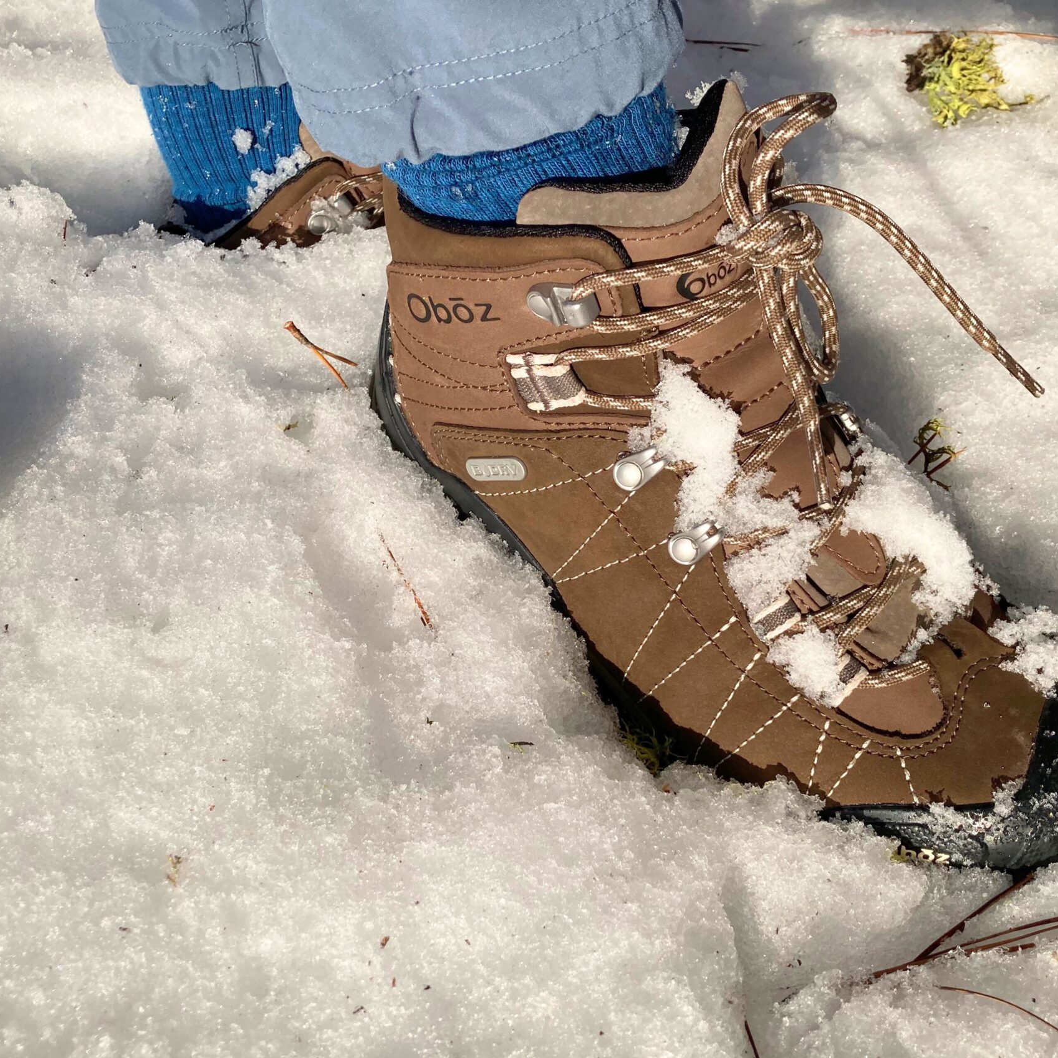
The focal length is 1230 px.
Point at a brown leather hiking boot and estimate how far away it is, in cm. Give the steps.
Pixel: (772, 522)
Endpoints: (390, 191), (1045, 859)
Span in pixels = √((1045 − 390)² + (859 − 191)²) = 936 px
True span ≈ 28.1 cm
Depth = focal length × true span ÷ span in pixels = 1230 × 28.1 ÷ 936 = 36.9 cm
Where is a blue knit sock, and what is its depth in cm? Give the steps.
Pixel: (540, 163)
Endpoints: (409, 197), (673, 124)
Span in pixels = √((673 − 409)² + (197 − 124)²) = 274 px
True span ≈ 7.8 cm
Depth = focal length × true span ÷ span in pixels = 1230 × 7.8 ÷ 274 = 35.0 cm
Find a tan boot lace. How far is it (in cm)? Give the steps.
Pixel: (778, 293)
Endpoints: (740, 121), (874, 684)
Span in pixels = √((874 − 740)² + (684 − 121)²) = 579 px
True span ≈ 16.4 cm
Depth = focal length × true span ÷ span in pixels = 1230 × 16.4 ÷ 579 = 34.8 cm
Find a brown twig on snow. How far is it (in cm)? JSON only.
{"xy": [1034, 930], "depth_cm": 36.5}
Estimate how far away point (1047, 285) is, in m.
0.49
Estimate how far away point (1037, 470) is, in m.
0.45
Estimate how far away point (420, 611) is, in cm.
40.7
